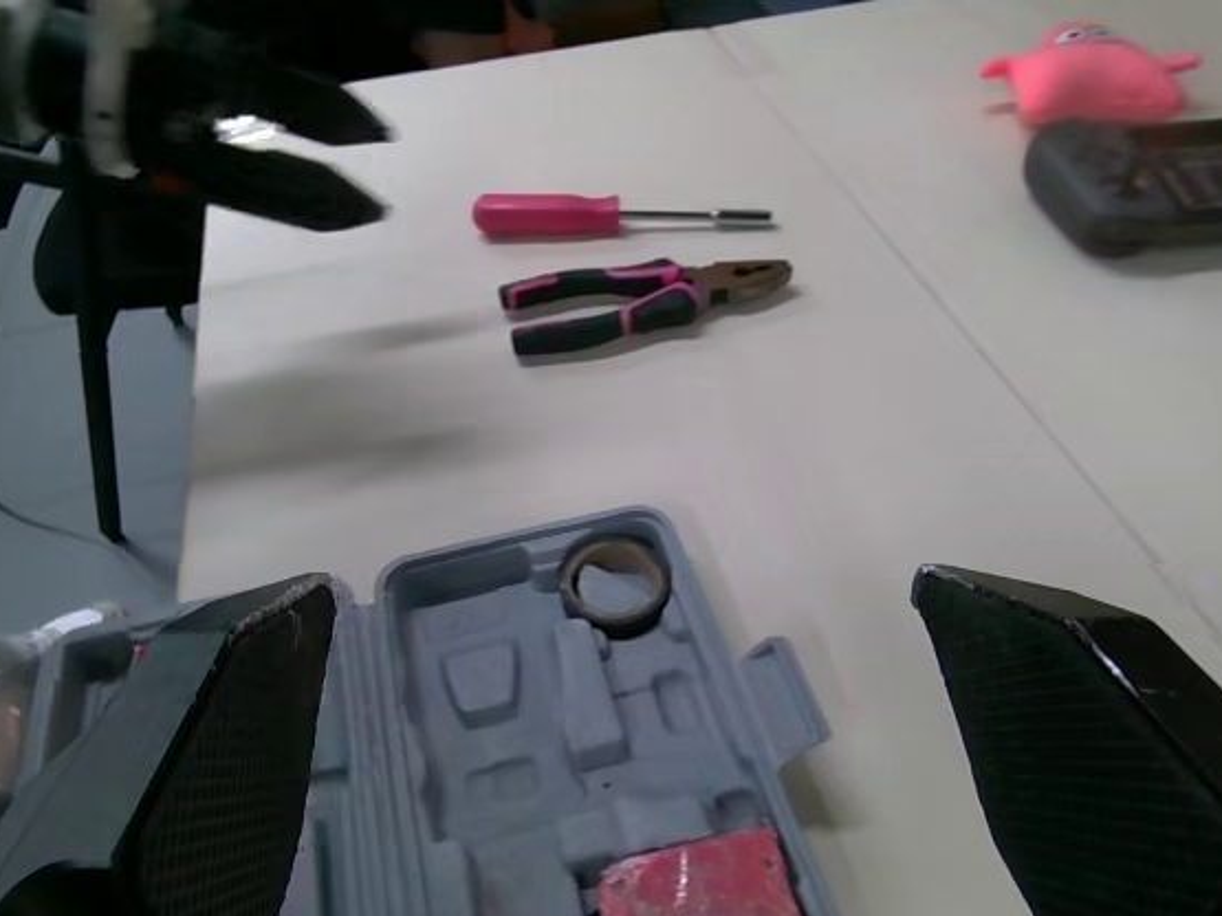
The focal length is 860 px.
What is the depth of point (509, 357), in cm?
44.5
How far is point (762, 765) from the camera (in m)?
0.28
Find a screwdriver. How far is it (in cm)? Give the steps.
Position in the image: (500, 214)
Edges: (474, 216), (771, 216)
Apparent size = 771 - 474 = 297 px
Actual size ≈ 17.4 cm
Depth = focal length * actual size / apparent size = 860 * 17.4 / 297 = 50.4 cm
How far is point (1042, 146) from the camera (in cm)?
49.4
